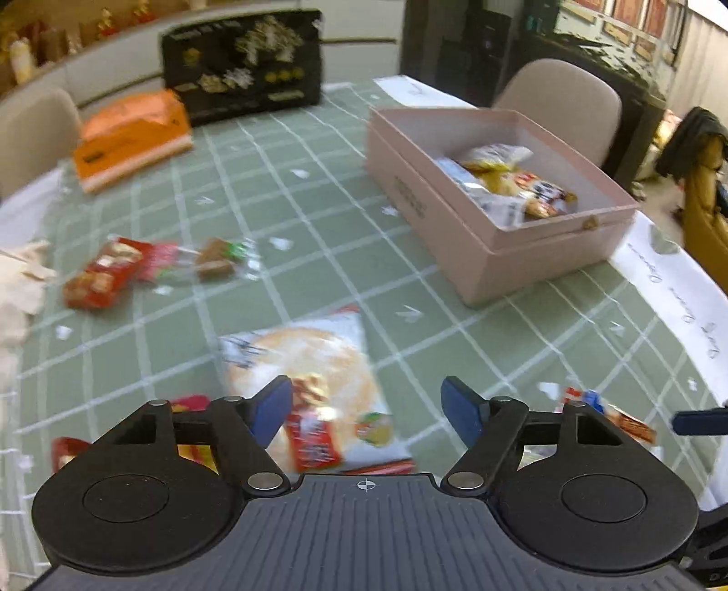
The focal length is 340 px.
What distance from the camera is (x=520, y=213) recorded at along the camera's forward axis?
26.4cm

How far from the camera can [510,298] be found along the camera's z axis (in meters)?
0.231

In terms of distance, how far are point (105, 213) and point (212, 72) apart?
24.6cm

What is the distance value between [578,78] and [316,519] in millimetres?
1048

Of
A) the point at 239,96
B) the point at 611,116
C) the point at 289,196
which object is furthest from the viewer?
the point at 611,116

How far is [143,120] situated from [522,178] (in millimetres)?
417

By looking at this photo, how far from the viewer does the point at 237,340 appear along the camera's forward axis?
178 millimetres

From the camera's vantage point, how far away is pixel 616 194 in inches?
9.79

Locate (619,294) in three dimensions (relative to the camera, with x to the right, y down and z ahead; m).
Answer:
(0.227, -0.004, 0.242)

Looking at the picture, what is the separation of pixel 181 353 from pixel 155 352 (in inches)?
0.80

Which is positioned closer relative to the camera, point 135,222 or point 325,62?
point 135,222

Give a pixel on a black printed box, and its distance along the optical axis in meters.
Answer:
(240, 63), 0.364 meters

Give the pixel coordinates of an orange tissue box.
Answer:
(132, 136)

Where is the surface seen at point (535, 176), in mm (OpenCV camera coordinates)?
(176, -127, 305)

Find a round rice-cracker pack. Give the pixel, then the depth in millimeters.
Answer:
(309,363), 170 millimeters

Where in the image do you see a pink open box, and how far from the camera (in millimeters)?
(473, 240), 196 millimeters

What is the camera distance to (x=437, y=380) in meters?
0.189

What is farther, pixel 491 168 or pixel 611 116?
pixel 611 116

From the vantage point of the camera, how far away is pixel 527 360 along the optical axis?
19.9 centimetres

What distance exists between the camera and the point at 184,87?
354mm

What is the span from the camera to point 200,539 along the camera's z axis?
4.0 cm
